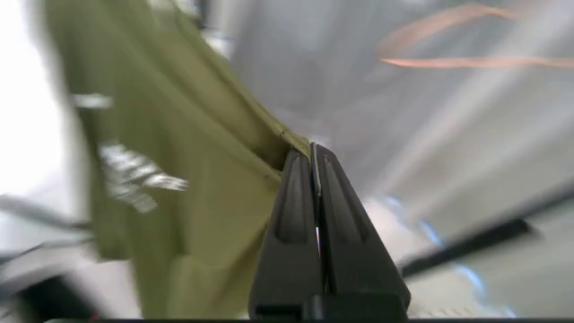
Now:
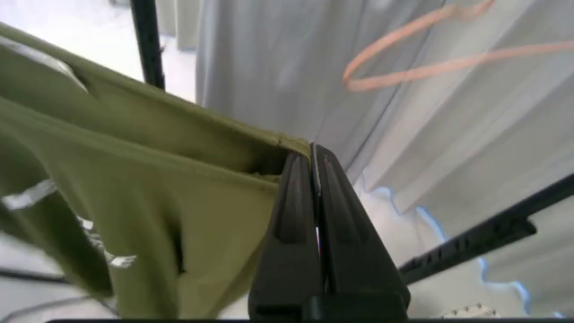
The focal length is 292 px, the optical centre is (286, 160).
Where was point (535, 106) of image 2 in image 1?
[557, 138]
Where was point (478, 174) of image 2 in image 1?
[489, 198]
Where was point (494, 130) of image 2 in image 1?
[512, 156]
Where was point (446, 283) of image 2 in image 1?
[439, 300]
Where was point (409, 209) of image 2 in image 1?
[415, 222]
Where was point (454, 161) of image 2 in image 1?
[467, 181]
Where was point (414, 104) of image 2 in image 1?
[438, 120]
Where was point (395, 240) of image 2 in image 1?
[396, 249]
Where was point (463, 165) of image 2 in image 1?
[475, 186]
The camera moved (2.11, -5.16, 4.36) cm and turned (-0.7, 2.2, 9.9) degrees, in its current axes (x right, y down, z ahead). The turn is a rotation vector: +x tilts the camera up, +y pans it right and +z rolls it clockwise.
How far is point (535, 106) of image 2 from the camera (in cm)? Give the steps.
In image 1: (557, 138)
Lens distortion: small
With the camera's turn undone = (557, 138) rotated by (0.7, -2.2, -9.9) degrees = (530, 91)
Shift in y = 91 - 106 = -15 px
Pixels from centre = 91 - 160 = -69 px
Depth = (focal length * move down - pixels from centre * move ahead) / shift = (292 * (-5.16) - (-69) * 4.36) / (-15) = (-1506.72 - (-300.84)) / (-15) = -1205.88 / (-15) = 80.4 cm
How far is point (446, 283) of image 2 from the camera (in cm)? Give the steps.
In image 1: (439, 300)
Lens distortion: small
With the camera's turn undone = (439, 300) rotated by (0.7, -2.2, -9.9) degrees = (445, 266)
Shift in y = 266 - 283 = -17 px
Pixels from centre = 266 - 160 = 106 px
Depth = (focal length * move down - pixels from centre * move ahead) / shift = (292 * (-5.16) - 106 * 4.36) / (-17) = (-1506.72 - 462.16) / (-17) = -1968.88 / (-17) = 115.8 cm
